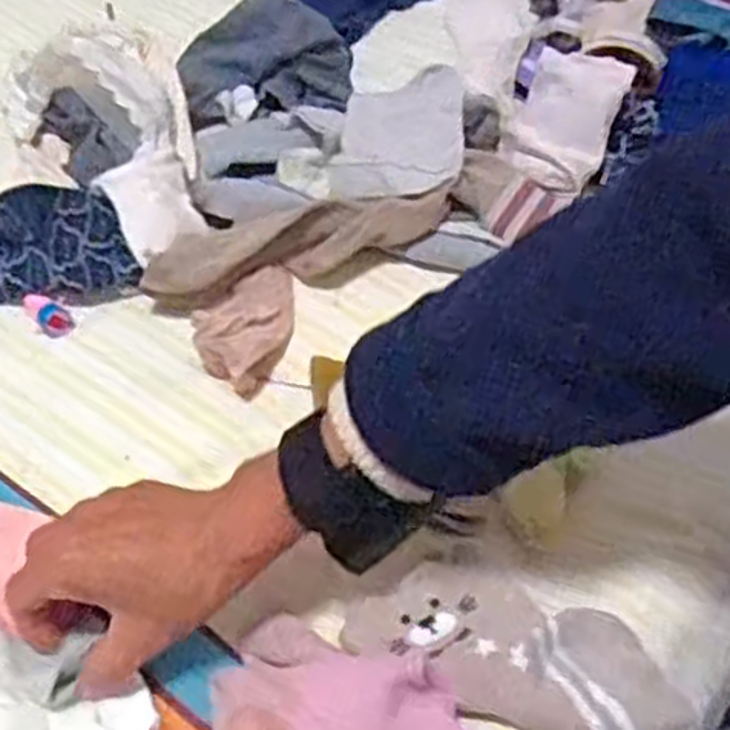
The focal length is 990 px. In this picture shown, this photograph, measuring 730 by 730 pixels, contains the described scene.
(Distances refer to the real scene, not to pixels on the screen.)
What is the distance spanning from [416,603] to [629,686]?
102 millimetres

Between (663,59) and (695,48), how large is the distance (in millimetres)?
23

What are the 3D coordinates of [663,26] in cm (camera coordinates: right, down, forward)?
(20.1, -22.9, 65.0)

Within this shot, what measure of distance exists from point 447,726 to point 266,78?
45.4cm

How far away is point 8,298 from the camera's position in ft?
1.992

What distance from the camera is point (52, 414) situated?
0.564m

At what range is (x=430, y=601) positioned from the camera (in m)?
0.478

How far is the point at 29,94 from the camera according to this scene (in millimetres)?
684

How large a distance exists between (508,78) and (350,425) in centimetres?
41.3

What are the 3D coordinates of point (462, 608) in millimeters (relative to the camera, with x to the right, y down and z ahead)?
(46, 113, 475)

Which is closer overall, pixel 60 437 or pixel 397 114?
pixel 60 437

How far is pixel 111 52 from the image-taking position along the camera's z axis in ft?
2.232

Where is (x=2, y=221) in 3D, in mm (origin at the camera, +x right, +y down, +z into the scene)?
(-218, -87, 587)

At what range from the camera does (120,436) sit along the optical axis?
559mm

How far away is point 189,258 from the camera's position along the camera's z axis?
58.6cm

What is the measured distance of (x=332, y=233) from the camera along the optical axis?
0.613 m

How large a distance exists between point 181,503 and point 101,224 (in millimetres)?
215

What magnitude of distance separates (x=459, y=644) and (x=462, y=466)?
110 mm

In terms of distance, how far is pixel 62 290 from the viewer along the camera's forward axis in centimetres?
60.3
